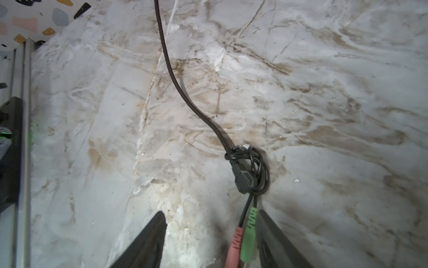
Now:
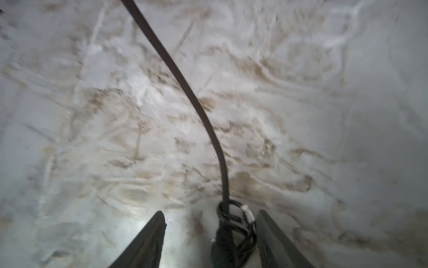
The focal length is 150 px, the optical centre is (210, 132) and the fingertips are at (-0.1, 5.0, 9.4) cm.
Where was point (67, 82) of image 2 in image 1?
[151, 54]
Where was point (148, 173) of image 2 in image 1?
[230, 124]
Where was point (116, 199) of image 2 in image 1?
[201, 144]
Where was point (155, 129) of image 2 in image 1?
[234, 90]
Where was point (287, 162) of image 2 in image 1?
[374, 118]
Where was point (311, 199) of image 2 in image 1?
[404, 151]
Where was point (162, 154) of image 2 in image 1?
[242, 110]
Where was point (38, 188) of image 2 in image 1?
[135, 133]
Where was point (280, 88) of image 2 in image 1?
[364, 53]
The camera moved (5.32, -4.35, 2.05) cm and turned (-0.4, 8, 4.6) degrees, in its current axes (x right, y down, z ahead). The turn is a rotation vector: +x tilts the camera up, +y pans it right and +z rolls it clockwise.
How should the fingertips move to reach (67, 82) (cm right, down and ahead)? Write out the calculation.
Same point in image 1: (151, 54)
Lens distortion: small
Without the rotation = (151, 54) rotated by (0.4, -8, -4.6) degrees = (118, 53)
Disparity in x = 118 - 67 = 51 px
Pixels from centre = 118 - 210 = -92 px
Depth = (focal length × move right - pixels from centre × move ahead) / disparity = (150 × 5.32 - (-92) × 2.05) / 51 = (798 - (-188.6)) / 51 = 986.6 / 51 = 19.3 cm
Right of the camera ≈ -18.4 cm
Down from the camera ≈ -6.0 cm
Offset = (right, down, depth) - fingertips = (-18.4, -6.0, 19.3) - (-0.1, 5.0, 9.4) = (-18.3, -11.0, 9.9) cm
Would the fingertips close on that exact spot? no
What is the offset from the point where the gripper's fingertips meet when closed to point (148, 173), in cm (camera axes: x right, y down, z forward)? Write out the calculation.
Same point in image 1: (230, 124)
Lens distortion: small
Without the rotation = (230, 124) rotated by (0.4, -8, -4.6) degrees = (208, 122)
Disparity in x = 208 - 148 = 60 px
Pixels from centre = 208 - 210 = -2 px
Depth = (focal length × move right - pixels from centre × move ahead) / disparity = (150 × 5.32 - (-2) × 2.05) / 60 = (798 - (-4.1)) / 60 = 802.1 / 60 = 13.4 cm
Right of the camera ≈ -5.5 cm
Down from the camera ≈ 3.4 cm
Offset = (right, down, depth) - fingertips = (-5.5, 3.4, 13.4) - (-0.1, 5.0, 9.4) = (-5.4, -1.6, 4.0) cm
Would the fingertips close on that exact spot? no
